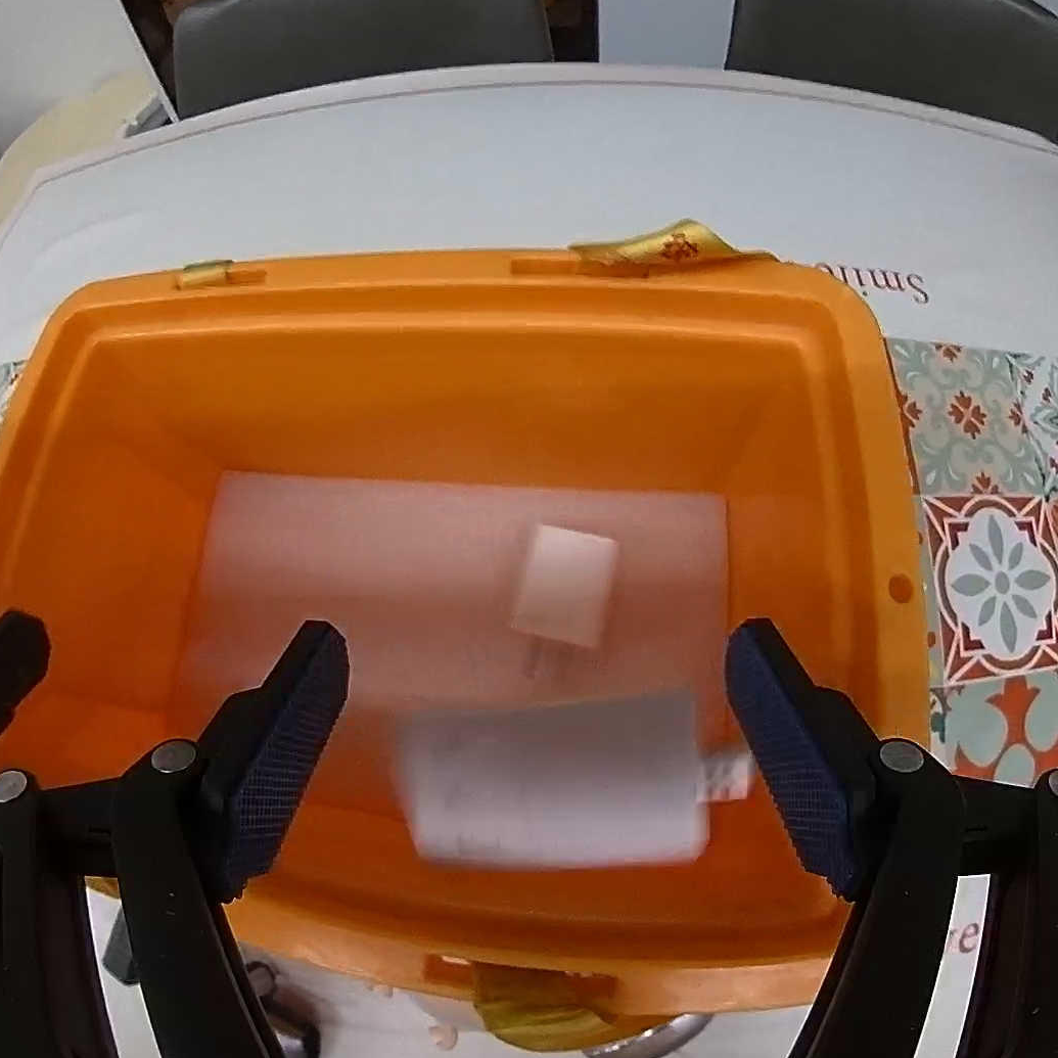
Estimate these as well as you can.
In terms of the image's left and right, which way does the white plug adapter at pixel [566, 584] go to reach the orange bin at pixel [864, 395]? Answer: right
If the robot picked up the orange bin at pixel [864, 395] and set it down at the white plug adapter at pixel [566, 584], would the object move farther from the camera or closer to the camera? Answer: farther
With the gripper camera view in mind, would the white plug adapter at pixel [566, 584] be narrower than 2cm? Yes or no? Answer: No.
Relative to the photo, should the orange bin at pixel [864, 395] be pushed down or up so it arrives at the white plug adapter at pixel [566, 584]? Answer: down
